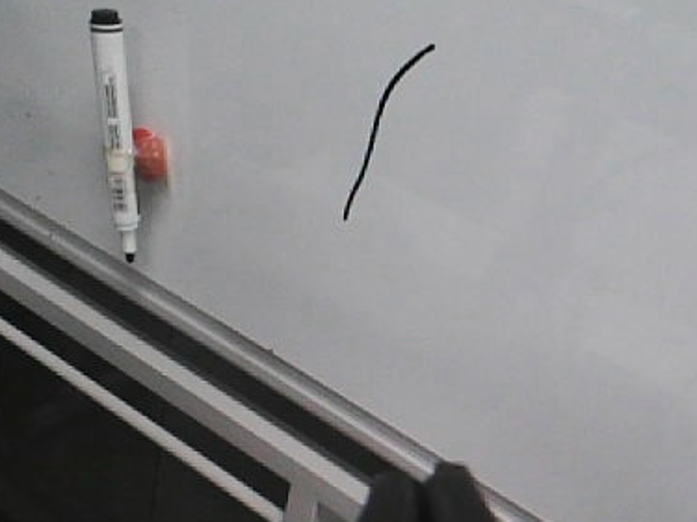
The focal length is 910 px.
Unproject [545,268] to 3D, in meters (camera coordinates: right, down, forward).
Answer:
(0.082, 0.003, 0.375)

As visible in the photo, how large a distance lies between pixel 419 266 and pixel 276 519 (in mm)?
209

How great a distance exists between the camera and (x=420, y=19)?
0.37 metres

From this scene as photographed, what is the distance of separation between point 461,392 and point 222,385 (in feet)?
0.56

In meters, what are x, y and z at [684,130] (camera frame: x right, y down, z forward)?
(0.121, -0.047, 0.322)

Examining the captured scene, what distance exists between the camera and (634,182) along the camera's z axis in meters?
0.34

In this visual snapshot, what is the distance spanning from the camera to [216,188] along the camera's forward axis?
0.48 meters

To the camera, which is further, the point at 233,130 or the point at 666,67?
the point at 233,130

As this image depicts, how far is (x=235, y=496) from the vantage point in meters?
0.56

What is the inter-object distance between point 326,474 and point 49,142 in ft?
0.83

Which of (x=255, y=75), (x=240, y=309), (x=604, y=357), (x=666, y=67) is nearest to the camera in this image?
(x=666, y=67)

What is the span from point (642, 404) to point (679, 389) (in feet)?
0.06

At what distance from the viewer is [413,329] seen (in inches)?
16.88

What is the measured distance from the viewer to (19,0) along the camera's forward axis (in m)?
0.53

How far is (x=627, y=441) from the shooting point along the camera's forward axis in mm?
377

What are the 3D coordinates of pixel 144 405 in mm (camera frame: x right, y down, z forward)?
(-130, 93, 593)

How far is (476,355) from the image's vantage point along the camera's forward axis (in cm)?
41.1

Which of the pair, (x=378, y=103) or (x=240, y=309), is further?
(x=240, y=309)

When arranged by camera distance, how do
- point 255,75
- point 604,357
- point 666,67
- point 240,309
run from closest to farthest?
1. point 666,67
2. point 604,357
3. point 255,75
4. point 240,309

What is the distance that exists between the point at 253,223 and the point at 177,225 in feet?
0.19

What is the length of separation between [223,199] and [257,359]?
0.290ft

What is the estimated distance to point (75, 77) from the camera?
52.0cm
